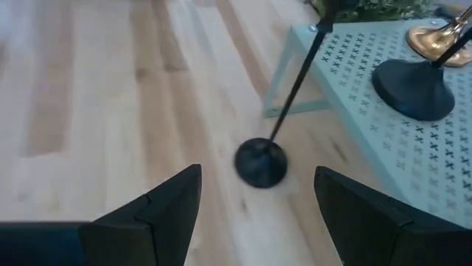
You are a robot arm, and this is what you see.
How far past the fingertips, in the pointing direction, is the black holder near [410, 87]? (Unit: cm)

9.6 centimetres in the pointing direction.

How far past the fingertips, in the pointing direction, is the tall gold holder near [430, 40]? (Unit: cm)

16.9 centimetres in the pointing direction.

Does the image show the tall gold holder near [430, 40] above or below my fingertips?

The tall gold holder near [430, 40] appears above the fingertips in the image.

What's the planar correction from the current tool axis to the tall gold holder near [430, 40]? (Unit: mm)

You'd move 190 millimetres right and 60 millimetres up.

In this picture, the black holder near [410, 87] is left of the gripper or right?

Going by the photo, right.

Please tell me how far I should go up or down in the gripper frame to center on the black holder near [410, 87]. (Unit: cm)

The gripper should go 2.4 centimetres up.

